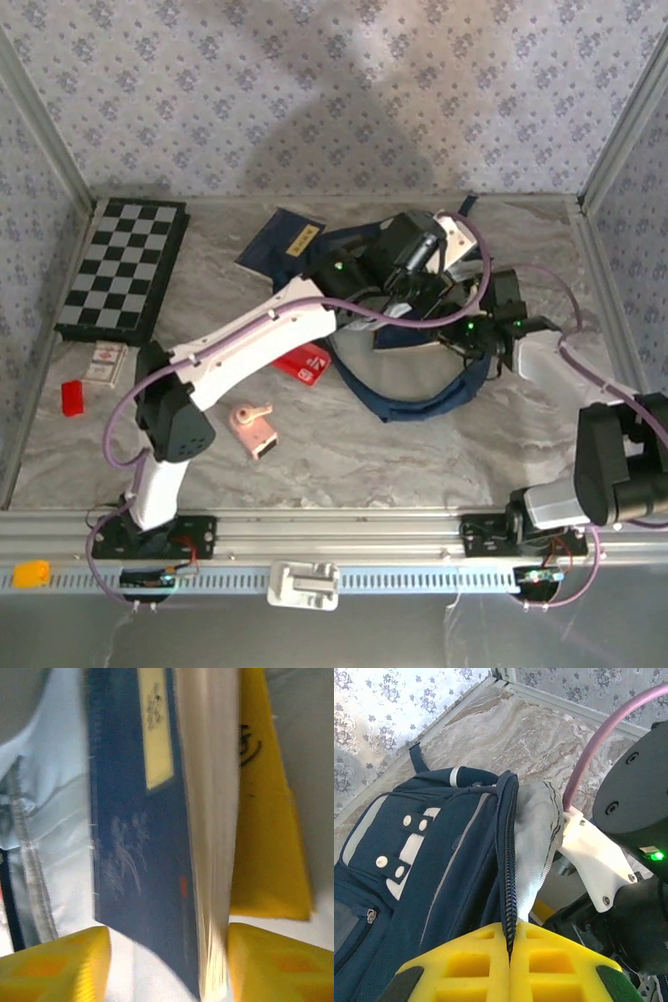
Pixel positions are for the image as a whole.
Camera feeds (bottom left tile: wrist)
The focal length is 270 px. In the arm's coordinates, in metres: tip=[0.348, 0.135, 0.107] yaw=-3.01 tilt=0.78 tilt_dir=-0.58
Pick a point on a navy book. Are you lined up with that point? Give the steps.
Navy book: at (137, 842)
Spot straight below the gripper: (188, 928)
Gap right in the picture ≈ -0.037 m
Gap up in the picture ≈ 0.032 m
Picture right, in the arm's axes = (cos(yaw), sin(yaw)) = (cos(-3.01), sin(-3.01)) = (-0.991, -0.131)
Picture up, in the arm's axes = (-sin(yaw), cos(yaw)) = (0.131, -0.991)
Move = gap right * picture right + gap up * picture up = -0.037 * (-0.991, -0.131) + 0.032 * (0.131, -0.991) = (0.041, -0.027) m
Target = tip + move = (0.348, 0.135) + (0.041, -0.027) = (0.389, 0.108) m
Length of the move = sqrt(0.041^2 + (-0.027)^2) = 0.049 m
Lined up (within 0.02 m)? 0.049 >= 0.02, so no
